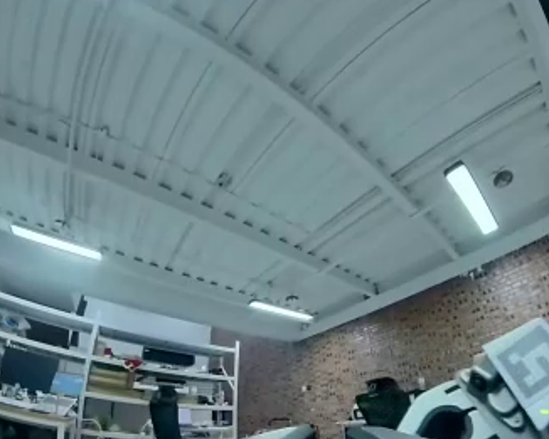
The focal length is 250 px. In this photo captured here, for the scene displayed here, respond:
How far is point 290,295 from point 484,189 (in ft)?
11.55

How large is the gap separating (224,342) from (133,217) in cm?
328.8

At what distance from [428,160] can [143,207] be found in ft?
10.08

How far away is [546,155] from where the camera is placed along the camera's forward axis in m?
1.90

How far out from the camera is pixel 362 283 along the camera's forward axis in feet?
13.17

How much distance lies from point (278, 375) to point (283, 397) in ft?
1.67

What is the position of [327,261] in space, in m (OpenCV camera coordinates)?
(0.773, 0.605, 3.696)

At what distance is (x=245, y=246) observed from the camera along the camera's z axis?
349.6 cm

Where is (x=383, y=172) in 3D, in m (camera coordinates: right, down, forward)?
(1.006, -0.493, 2.360)

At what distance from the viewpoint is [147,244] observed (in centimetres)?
348.5

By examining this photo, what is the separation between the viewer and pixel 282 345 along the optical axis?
5.29 meters

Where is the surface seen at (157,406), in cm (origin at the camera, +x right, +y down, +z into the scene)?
(-110.4, 148.3, 177.7)

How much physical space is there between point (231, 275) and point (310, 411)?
2981 mm

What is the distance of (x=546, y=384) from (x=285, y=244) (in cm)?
332.2

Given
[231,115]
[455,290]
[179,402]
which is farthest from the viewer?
[455,290]

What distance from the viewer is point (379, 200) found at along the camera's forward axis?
9.020 ft

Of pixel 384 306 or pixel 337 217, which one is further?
pixel 384 306

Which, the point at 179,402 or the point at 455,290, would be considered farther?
the point at 455,290

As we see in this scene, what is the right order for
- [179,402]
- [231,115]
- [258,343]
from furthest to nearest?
1. [258,343]
2. [179,402]
3. [231,115]

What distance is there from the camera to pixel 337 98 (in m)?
2.03

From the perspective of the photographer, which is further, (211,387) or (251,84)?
(211,387)

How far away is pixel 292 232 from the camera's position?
10.700ft

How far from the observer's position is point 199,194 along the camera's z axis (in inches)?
111.25
